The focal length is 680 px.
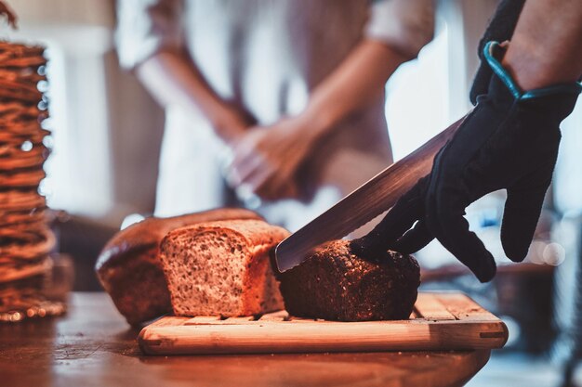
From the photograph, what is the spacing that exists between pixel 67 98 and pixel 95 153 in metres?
0.27

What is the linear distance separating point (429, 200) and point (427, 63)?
3.02 meters

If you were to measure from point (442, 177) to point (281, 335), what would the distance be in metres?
0.27

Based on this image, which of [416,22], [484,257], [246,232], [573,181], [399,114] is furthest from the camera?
[573,181]

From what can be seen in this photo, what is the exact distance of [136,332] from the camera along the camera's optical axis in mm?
1035

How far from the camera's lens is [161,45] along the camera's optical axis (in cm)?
231

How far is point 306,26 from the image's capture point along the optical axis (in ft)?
7.79

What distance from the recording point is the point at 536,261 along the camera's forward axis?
4.23 meters

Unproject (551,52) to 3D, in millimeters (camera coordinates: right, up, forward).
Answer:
(285, 154, 739)

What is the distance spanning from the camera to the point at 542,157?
31.4 inches

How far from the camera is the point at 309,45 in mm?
2430

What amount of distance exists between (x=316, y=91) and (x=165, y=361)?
158 cm

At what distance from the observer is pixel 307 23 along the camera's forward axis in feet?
7.77

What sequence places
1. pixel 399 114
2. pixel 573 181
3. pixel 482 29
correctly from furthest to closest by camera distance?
pixel 573 181 → pixel 482 29 → pixel 399 114

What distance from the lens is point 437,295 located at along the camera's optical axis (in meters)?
1.19

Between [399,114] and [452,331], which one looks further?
[399,114]

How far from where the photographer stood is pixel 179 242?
0.99 m

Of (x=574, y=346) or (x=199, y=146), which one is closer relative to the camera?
(x=199, y=146)

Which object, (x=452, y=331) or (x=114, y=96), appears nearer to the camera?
(x=452, y=331)

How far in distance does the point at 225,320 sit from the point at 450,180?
0.36 meters

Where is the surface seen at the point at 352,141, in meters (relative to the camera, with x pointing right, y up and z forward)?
(0.21, 0.18, 2.34)

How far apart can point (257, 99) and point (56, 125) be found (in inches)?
39.2

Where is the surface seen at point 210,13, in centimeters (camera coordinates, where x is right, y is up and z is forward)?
(-29, 66, 246)
